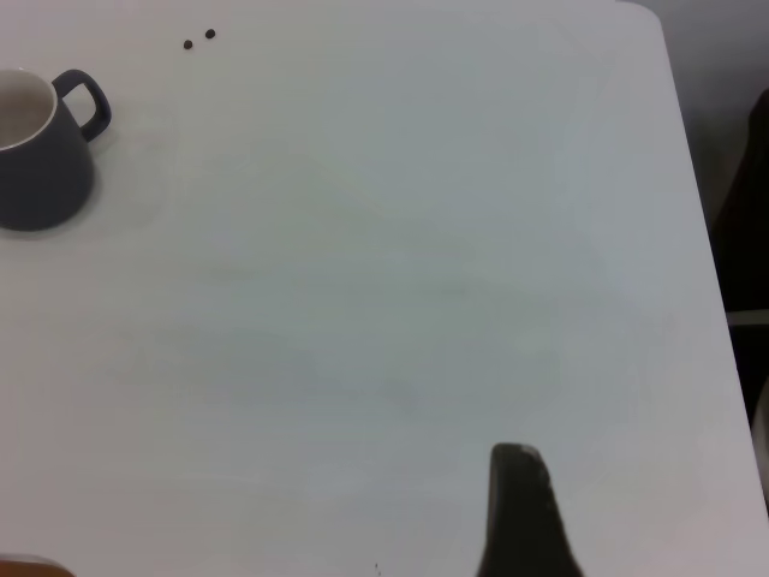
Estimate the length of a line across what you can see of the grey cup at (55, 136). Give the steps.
Physical span ~ 10.5 cm
Edges: (55, 78), (55, 225)
Span in pixels = 225 - 78 = 147 px
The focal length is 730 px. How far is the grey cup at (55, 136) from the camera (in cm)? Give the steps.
Depth = focal length * physical span / span in pixels = 730 * 10.5 / 147 = 52.1 cm
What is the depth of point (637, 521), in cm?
45.3
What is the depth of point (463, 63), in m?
0.645
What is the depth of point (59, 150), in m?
0.499
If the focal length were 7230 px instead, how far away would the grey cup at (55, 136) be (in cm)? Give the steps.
Depth = focal length * physical span / span in pixels = 7230 * 10.5 / 147 = 516.4 cm
